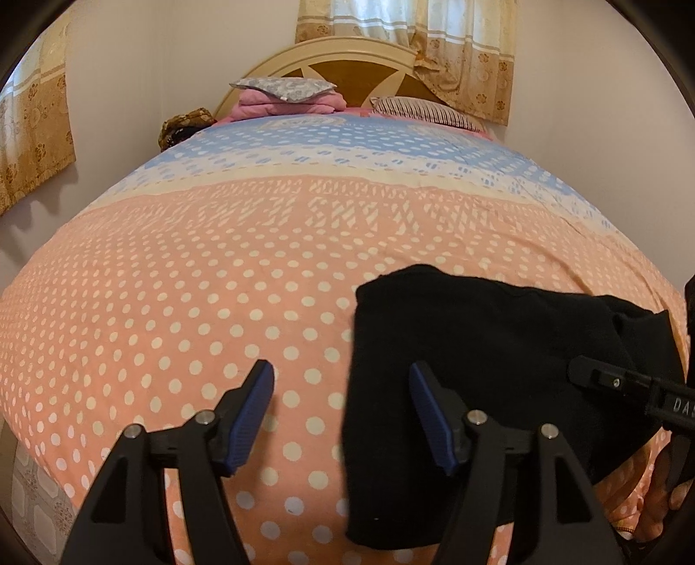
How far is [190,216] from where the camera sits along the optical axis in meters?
0.275

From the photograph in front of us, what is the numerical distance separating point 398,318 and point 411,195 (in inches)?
9.50

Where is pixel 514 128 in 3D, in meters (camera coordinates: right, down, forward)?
(1.278, -1.243, 1.346)

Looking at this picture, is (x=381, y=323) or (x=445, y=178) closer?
(x=381, y=323)

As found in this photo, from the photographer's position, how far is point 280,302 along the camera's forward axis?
179 mm

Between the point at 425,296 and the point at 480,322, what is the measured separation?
3.8 centimetres

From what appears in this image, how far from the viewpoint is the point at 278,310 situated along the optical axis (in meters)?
0.173

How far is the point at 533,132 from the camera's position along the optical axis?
4.338 ft

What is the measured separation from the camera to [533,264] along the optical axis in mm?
220

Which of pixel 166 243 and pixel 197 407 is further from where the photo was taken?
pixel 166 243

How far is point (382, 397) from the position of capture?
119mm

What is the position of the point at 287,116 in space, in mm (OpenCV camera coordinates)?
(-233, -793, 956)

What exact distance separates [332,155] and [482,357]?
44.6 centimetres

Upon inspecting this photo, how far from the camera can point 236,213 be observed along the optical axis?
0.277 m

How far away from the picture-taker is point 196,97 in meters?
1.179

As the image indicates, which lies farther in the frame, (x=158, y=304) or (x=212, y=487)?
(x=158, y=304)

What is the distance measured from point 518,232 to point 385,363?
0.270m
